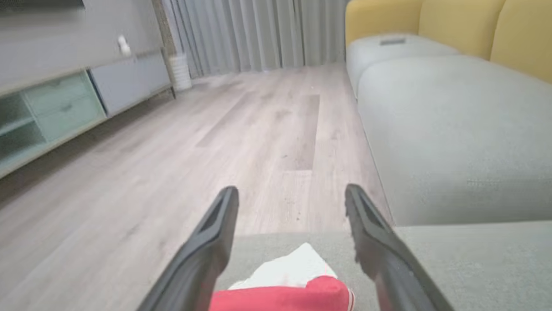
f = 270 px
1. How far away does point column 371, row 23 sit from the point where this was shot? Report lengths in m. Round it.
Approx. 2.4 meters
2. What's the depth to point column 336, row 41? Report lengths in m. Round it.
Approx. 3.4 meters
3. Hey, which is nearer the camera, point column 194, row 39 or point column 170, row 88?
Point column 170, row 88
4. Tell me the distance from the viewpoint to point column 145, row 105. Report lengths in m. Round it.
Approx. 2.8 meters
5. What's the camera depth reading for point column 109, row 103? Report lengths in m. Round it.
Approx. 2.0 meters
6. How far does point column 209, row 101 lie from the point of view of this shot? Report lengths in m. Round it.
Approx. 2.6 meters
